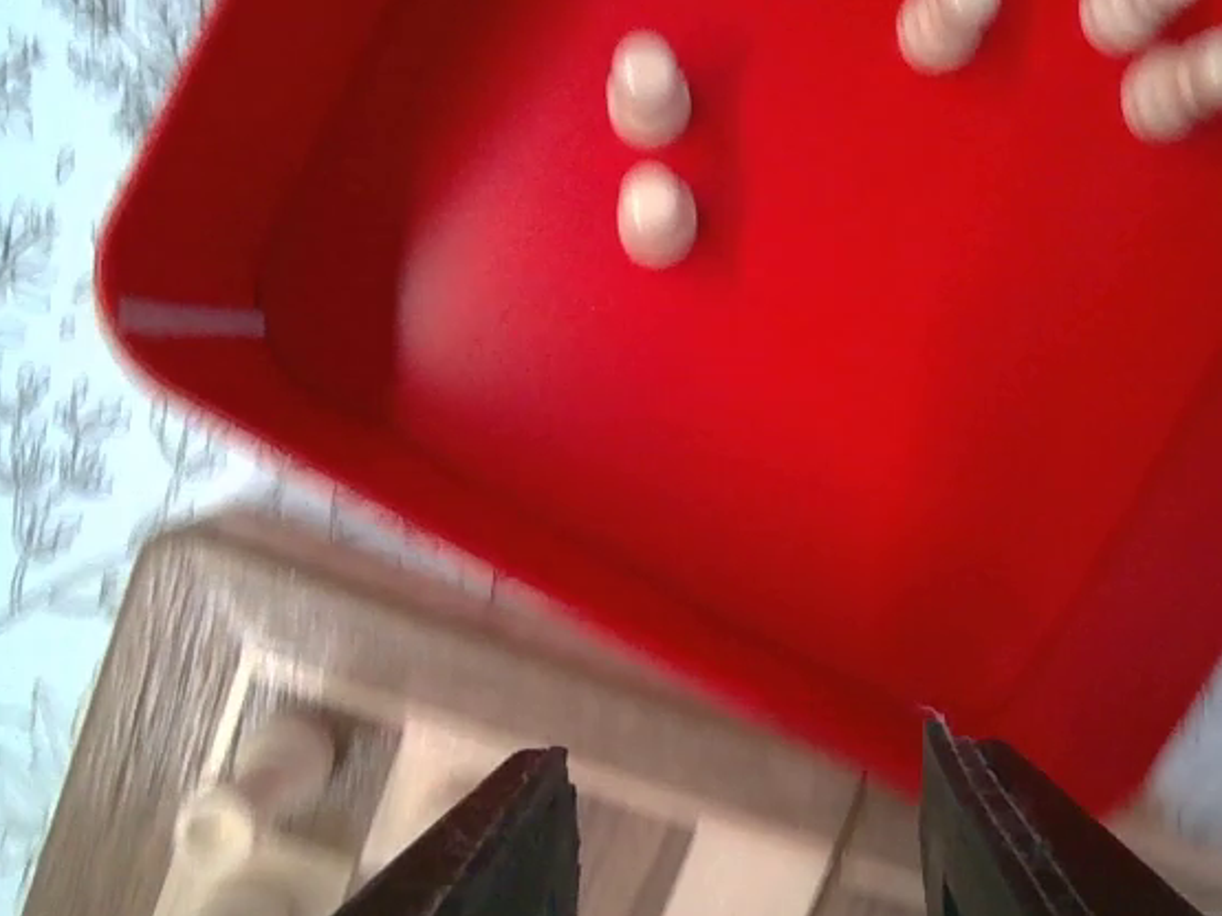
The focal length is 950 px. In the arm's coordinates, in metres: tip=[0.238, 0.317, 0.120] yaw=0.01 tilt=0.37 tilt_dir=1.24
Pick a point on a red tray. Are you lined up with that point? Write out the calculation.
Red tray: pixel (912, 454)
Going straight down, the gripper lands at: (712, 573)
Offset right in the picture ≈ 0.042 m
Offset up in the picture ≈ 0.025 m
Picture right, in the arm's axes = (cos(yaw), sin(yaw)) = (cos(0.01), sin(0.01)) = (1.000, 0.010)
Picture up, in the arm's axes = (-sin(yaw), cos(yaw)) = (-0.010, 1.000)
Move = offset right × picture right + offset up × picture up = 0.042 × (1.000, 0.010) + 0.025 × (-0.010, 1.000) = (0.042, 0.025) m
Goal = tip + move = (0.238, 0.317) + (0.042, 0.025) = (0.280, 0.342) m
Distance to move = √(0.042² + 0.025²) = 0.049 m
Lined up (within 0.02 m)? 0.049 ≥ 0.02, so no
